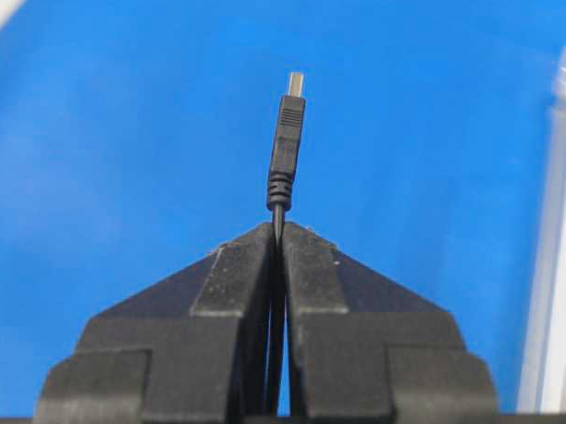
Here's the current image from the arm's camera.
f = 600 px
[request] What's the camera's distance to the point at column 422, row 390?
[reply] 7.8 centimetres
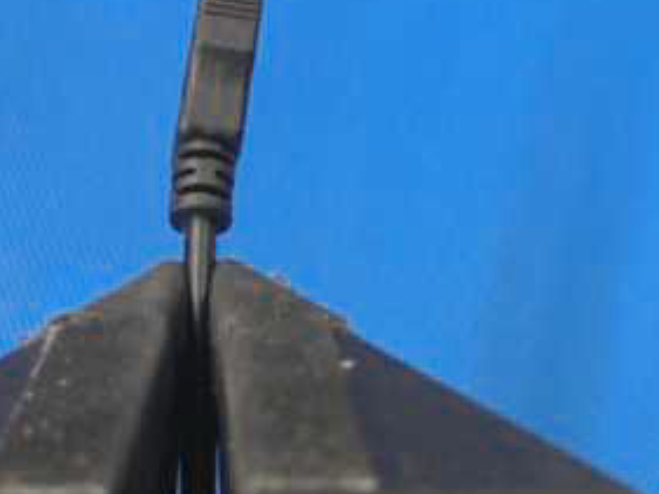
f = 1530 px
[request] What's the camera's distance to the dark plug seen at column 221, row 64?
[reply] 15.0 centimetres
